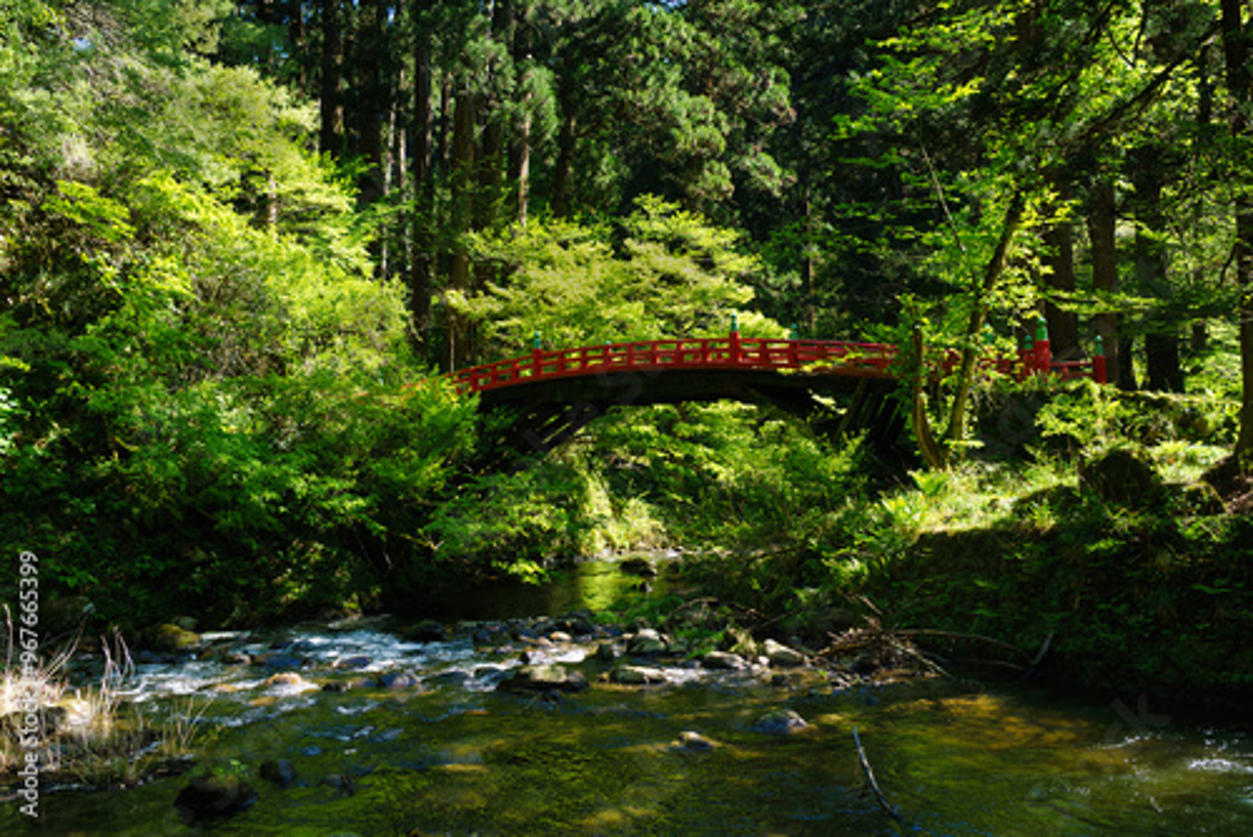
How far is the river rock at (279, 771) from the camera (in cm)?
576.4
